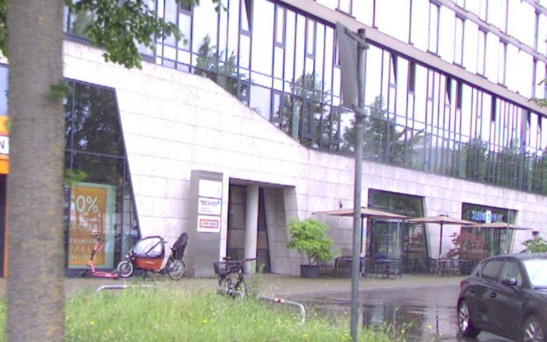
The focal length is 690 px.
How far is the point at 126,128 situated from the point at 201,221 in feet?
12.5

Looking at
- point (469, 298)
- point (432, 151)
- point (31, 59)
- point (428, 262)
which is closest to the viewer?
point (31, 59)

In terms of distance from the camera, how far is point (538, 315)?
32.5 ft

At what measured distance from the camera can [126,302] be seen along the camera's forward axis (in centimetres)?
914

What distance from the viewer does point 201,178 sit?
72.5 ft

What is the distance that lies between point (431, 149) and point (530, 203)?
13186mm

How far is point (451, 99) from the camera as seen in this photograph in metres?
39.0

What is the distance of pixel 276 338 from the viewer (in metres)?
7.48

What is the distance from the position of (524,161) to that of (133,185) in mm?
32733

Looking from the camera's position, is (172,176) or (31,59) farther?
(172,176)

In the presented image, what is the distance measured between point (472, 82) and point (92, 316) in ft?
121

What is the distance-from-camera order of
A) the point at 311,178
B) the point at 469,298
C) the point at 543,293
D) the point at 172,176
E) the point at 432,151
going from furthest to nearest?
the point at 432,151 > the point at 311,178 > the point at 172,176 > the point at 469,298 > the point at 543,293

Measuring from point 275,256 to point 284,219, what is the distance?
1.52 meters

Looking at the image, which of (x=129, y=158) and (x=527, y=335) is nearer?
(x=527, y=335)

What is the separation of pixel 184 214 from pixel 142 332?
14.9m

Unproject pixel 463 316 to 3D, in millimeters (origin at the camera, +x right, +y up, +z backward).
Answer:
(3200, -2444, -12568)

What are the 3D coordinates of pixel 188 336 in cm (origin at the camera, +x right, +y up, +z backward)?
(-92, -174, -742)

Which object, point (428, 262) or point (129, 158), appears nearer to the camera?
point (129, 158)

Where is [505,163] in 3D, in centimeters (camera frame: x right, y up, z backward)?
(1349, 25, -4498)

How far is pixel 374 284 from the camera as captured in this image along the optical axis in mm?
24564

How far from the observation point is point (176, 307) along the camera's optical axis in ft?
31.4

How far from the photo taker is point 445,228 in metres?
37.8

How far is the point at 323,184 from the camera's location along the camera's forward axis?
1141 inches
